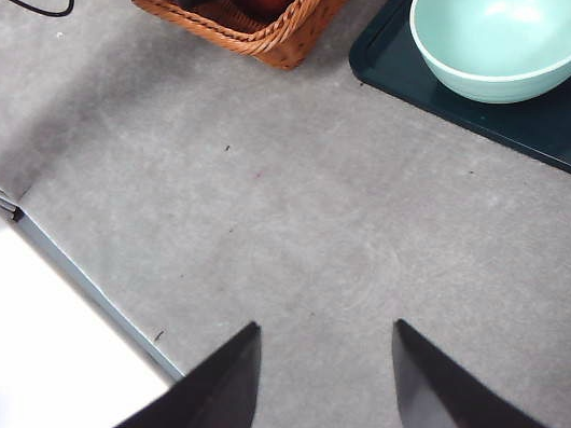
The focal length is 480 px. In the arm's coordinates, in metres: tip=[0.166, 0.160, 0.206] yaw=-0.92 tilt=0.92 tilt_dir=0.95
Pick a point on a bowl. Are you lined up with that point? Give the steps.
Bowl: pixel (503, 32)
Going straight down, the gripper lands at: (437, 418)
Gap right in the picture ≈ 0.075 m
Gap up in the picture ≈ 0.259 m
Picture right, in the arm's axes = (cos(yaw), sin(yaw)) = (cos(-0.92), sin(-0.92)) = (0.606, -0.796)
Picture up, in the arm's axes = (-sin(yaw), cos(yaw)) = (0.796, 0.606)
Move = gap right × picture right + gap up × picture up = 0.075 × (0.606, -0.796) + 0.259 × (0.796, 0.606) = (0.252, 0.097) m
Goal = tip + move = (0.166, 0.160) + (0.252, 0.097) = (0.418, 0.257) m
Distance to move = √(0.252² + 0.097²) = 0.270 m
Lined up (within 0.02 m)? 0.270 ≥ 0.02, so no
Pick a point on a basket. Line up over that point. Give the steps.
Basket: pixel (280, 43)
Going straight down, the gripper lands at: (437, 418)
Gap right in the picture ≈ -0.080 m
Gap up in the picture ≈ 0.250 m
Picture right, in the arm's axes = (cos(yaw), sin(yaw)) = (cos(-0.92), sin(-0.92)) = (0.606, -0.796)
Picture up, in the arm's axes = (-sin(yaw), cos(yaw)) = (0.796, 0.606)
Move = gap right × picture right + gap up × picture up = -0.080 × (0.606, -0.796) + 0.250 × (0.796, 0.606) = (0.151, 0.215) m
Goal = tip + move = (0.166, 0.160) + (0.151, 0.215) = (0.317, 0.375) m
Distance to move = √(0.151² + 0.215²) = 0.263 m
Lined up to begin with (within 0.02 m)? 0.263 ≥ 0.02, so no
